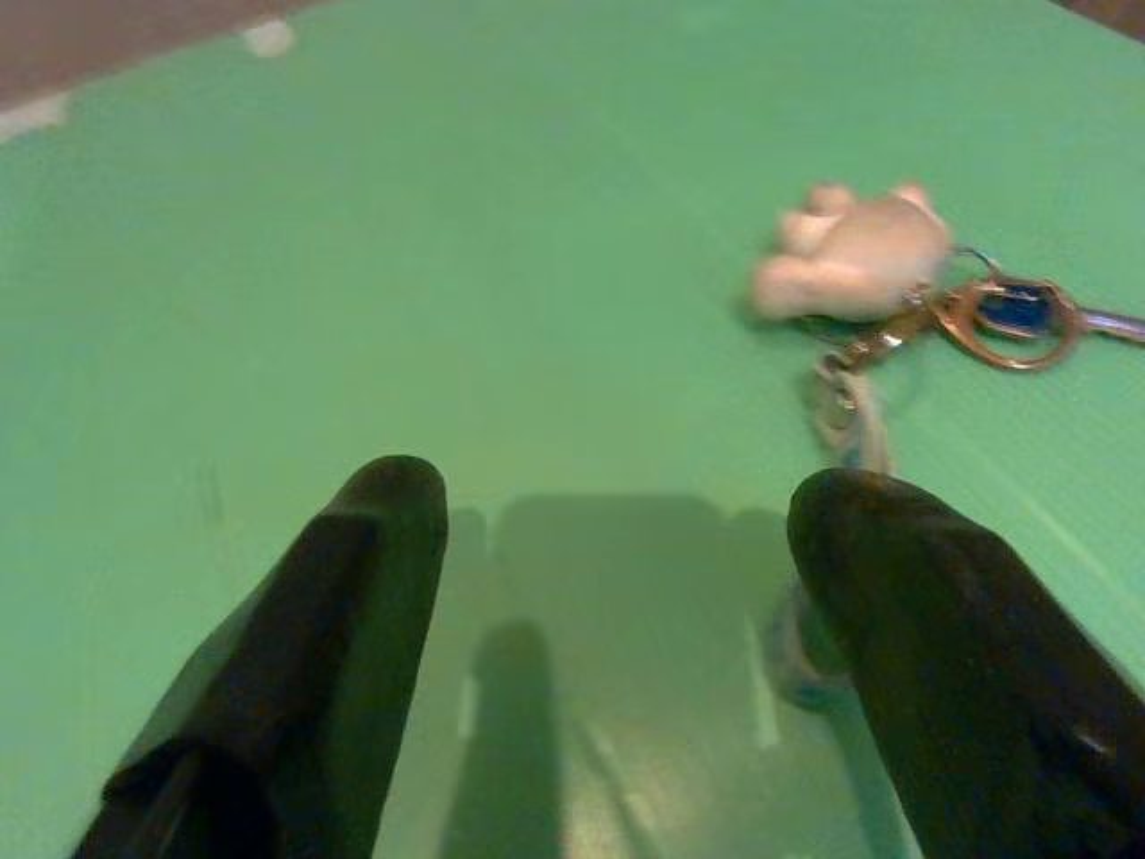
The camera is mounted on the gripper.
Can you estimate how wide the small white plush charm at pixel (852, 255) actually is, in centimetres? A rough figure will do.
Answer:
3 centimetres
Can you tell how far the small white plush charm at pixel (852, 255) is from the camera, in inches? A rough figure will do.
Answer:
6 inches
